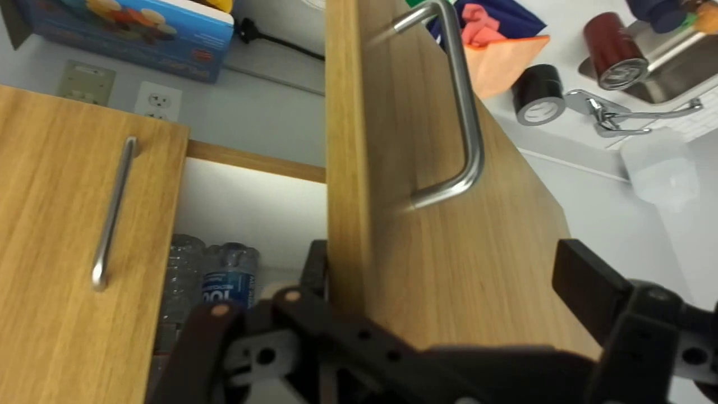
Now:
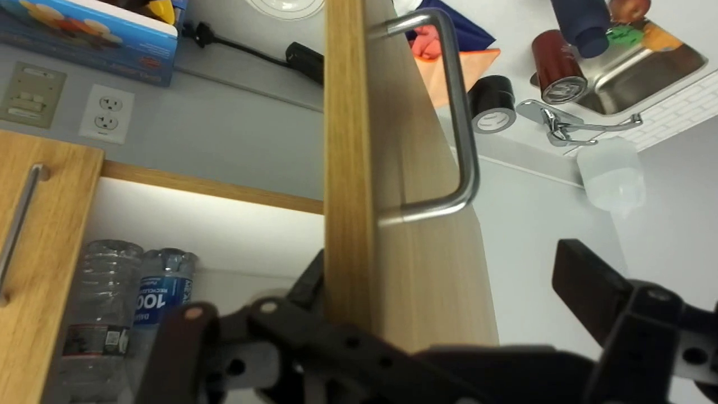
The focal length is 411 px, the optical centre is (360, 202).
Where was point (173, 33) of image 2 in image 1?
[229, 22]
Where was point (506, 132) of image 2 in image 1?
[552, 124]
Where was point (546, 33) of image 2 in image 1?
[600, 17]
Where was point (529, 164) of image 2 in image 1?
[573, 158]
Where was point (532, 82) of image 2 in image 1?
[580, 70]
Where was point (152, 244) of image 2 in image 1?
[216, 238]
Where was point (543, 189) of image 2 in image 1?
[588, 184]
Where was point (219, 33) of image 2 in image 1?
[264, 29]
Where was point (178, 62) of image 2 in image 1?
[226, 57]
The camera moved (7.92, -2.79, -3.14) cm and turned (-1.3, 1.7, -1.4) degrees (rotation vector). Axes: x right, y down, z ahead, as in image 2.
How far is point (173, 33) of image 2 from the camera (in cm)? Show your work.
Match in image 1: (229, 22)
Lens distortion: small
Corrected for the turn = (229, 22) rotated by (1.3, -1.7, 1.4) degrees = (219, 6)
Shift in x = 219 - 173 = 46 px
Pixels from centre = 219 - 360 = -141 px
Depth = (focal length * move right - pixels from centre * move ahead) / shift = (411 * 7.92 - (-141) * (-3.14)) / 46 = (3255.12 - 442.74) / 46 = 2812.38 / 46 = 61.1 cm
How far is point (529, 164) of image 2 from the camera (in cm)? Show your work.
Match in image 1: (573, 158)
Lens distortion: small
Corrected for the turn = (573, 158) rotated by (1.3, -1.7, 1.4) degrees = (559, 154)
Shift in x = 559 - 529 = 30 px
Pixels from centre = 559 - 360 = 199 px
Depth = (focal length * move right - pixels from centre * move ahead) / shift = (411 * 7.92 - 199 * (-3.14)) / 30 = (3255.12 - (-624.86)) / 30 = 3879.98 / 30 = 129.3 cm
